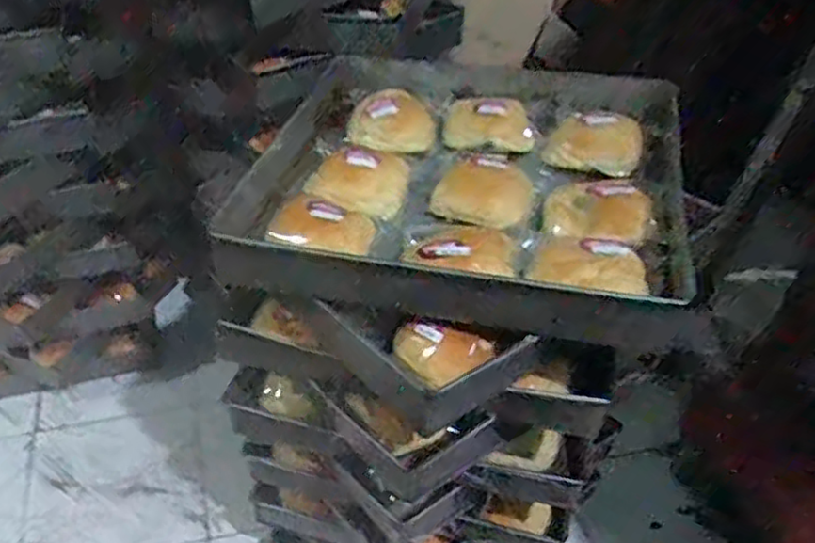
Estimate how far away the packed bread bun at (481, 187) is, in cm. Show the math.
Edges: (430, 195), (534, 195)
Physical size ~ 10.9 cm
Size in the image = 534 - 430 = 104 px
Focal length ~ 700 px
Distance from the camera = focal length * physical size / size in the image = 700 * 10.9 / 104 = 73.4 cm
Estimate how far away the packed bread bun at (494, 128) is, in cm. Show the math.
Edges: (442, 127), (536, 134)
Physical size ~ 11.2 cm
Size in the image = sqrt((536 - 442)**2 + (134 - 127)**2) = 94 px
Distance from the camera = focal length * physical size / size in the image = 700 * 11.2 / 94 = 83.4 cm
